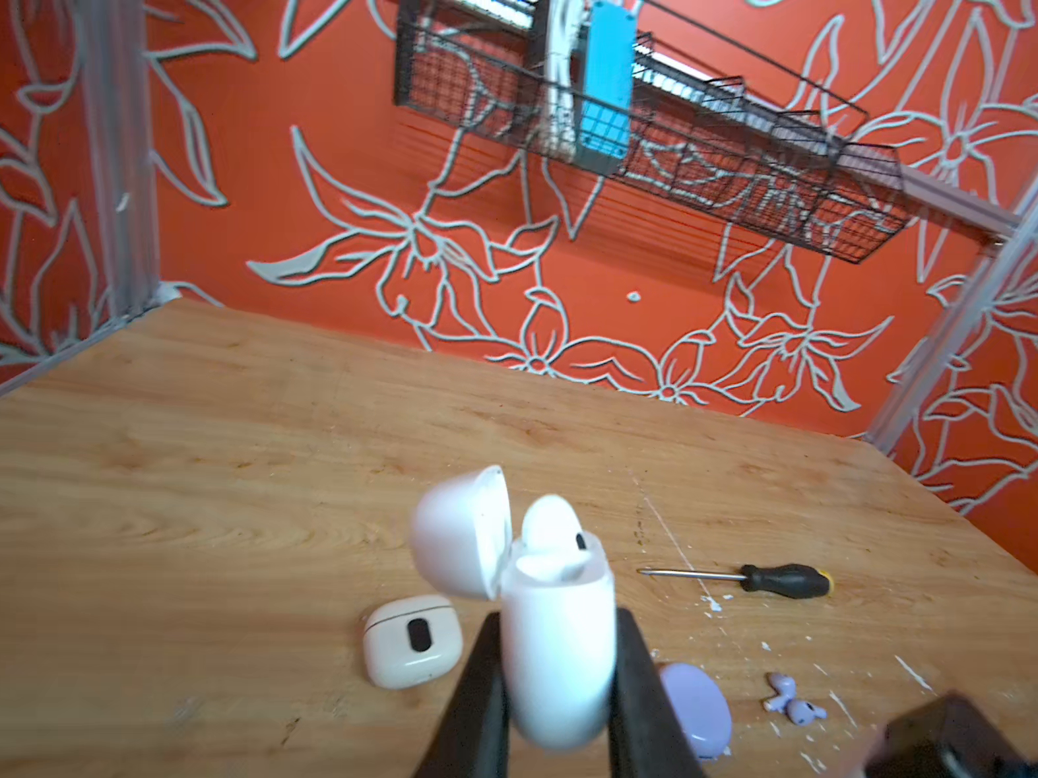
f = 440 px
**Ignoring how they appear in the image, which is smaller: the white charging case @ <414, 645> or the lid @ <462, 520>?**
the lid

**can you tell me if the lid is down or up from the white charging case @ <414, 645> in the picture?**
up

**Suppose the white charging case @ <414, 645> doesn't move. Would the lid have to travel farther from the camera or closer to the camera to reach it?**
farther

